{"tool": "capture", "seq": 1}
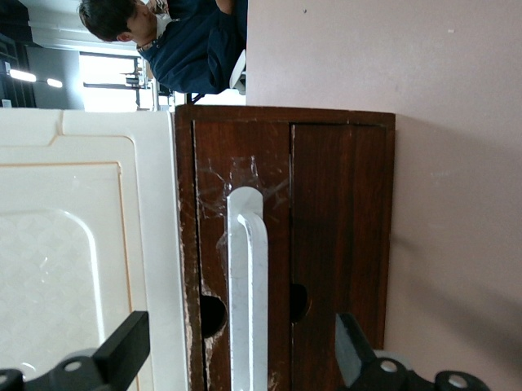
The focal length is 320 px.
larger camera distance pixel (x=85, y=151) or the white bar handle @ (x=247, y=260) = the white bar handle @ (x=247, y=260)
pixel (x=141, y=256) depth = 249 millimetres
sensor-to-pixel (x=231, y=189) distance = 257 millimetres
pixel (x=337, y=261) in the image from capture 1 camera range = 305 millimetres
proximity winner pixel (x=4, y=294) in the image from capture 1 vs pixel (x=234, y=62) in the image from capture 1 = pixel (x=4, y=294) in the image from capture 1
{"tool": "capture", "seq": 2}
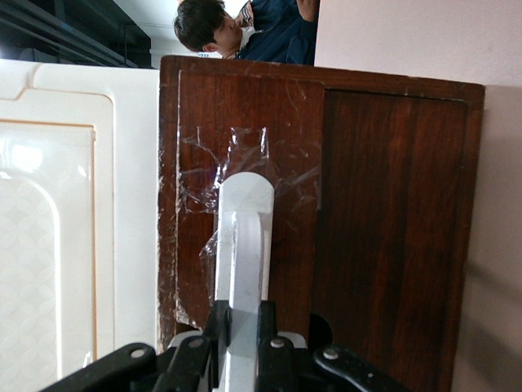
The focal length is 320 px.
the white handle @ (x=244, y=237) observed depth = 153 millimetres
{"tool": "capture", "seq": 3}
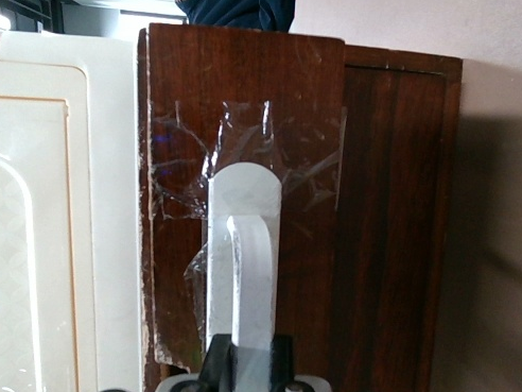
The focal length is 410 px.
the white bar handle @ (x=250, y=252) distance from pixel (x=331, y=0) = 468 millimetres
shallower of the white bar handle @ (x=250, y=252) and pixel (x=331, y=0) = the white bar handle @ (x=250, y=252)
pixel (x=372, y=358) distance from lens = 294 millimetres
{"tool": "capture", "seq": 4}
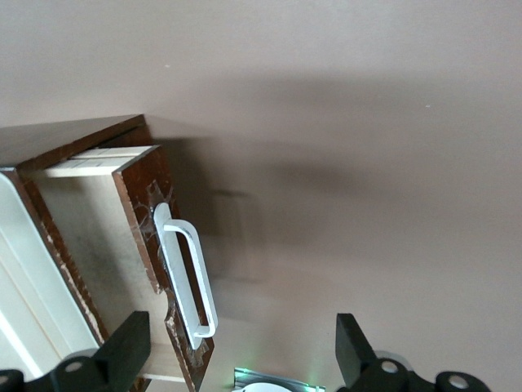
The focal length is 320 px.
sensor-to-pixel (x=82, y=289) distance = 345 millimetres
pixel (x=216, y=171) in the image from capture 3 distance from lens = 175 millimetres
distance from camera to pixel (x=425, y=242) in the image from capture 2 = 214 millimetres
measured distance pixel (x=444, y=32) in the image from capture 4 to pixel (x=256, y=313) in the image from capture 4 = 520 millimetres
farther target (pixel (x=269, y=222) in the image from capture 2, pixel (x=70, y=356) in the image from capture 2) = pixel (x=70, y=356) in the image from capture 2
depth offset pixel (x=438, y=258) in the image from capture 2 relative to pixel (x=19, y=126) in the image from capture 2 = 29 millimetres
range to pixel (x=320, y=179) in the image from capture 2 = 200 millimetres
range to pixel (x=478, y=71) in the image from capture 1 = 232 millimetres
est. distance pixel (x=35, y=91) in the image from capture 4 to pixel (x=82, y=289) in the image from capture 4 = 331 millimetres
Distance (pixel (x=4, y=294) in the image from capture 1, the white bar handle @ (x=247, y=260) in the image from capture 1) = 175 millimetres
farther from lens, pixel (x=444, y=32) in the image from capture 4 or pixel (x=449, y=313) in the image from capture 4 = pixel (x=449, y=313) in the image from capture 4
